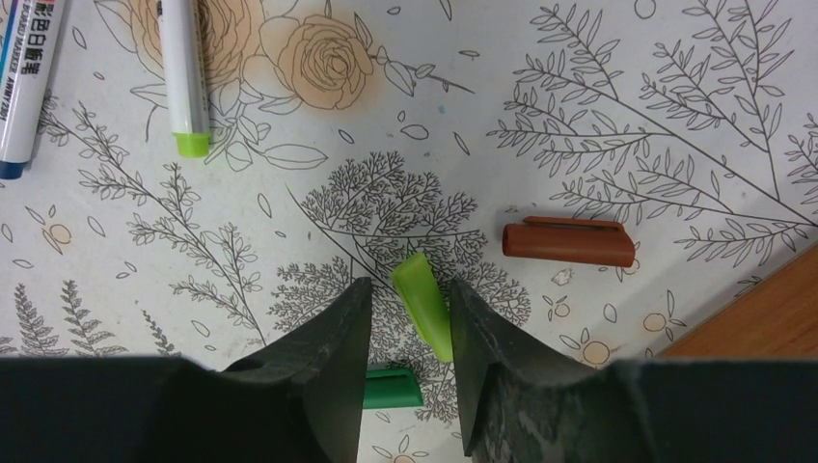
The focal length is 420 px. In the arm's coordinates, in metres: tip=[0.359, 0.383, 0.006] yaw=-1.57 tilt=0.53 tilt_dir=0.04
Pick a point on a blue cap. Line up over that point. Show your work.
Blue cap: at (10, 168)
Going straight down, the gripper lands at: (410, 284)
Offset right in the picture ≈ -0.128 m
Offset up in the picture ≈ 0.043 m
Picture right, in the arm's axes = (cos(yaw), sin(yaw)) = (cos(-1.57), sin(-1.57)) = (0.001, -1.000)
Picture up, in the arm's axes = (-sin(yaw), cos(yaw)) = (1.000, 0.001)
Move = offset right × picture right + offset up × picture up = -0.128 × (0.001, -1.000) + 0.043 × (1.000, 0.001) = (0.043, 0.128) m
New position = tip + move = (0.359, 0.383) + (0.043, 0.128) = (0.402, 0.511) m
Distance to move = √(0.043² + 0.128²) = 0.135 m
Lined up before moving (within 0.02 m)? 0.135 ≥ 0.02, so no
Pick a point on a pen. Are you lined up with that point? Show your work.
Pen: at (179, 108)
Going straight down, the gripper lands at: (410, 284)
Offset right in the picture ≈ -0.067 m
Offset up in the picture ≈ 0.061 m
Picture right, in the arm's axes = (cos(yaw), sin(yaw)) = (cos(-1.57), sin(-1.57)) = (0.001, -1.000)
Picture up, in the arm's axes = (-sin(yaw), cos(yaw)) = (1.000, 0.001)
Move = offset right × picture right + offset up × picture up = -0.067 × (0.001, -1.000) + 0.061 × (1.000, 0.001) = (0.061, 0.067) m
New position = tip + move = (0.359, 0.383) + (0.061, 0.067) = (0.420, 0.450) m
Distance to move = √(0.061² + 0.067²) = 0.091 m
Lined up (within 0.02 m)? 0.091 ≥ 0.02, so no
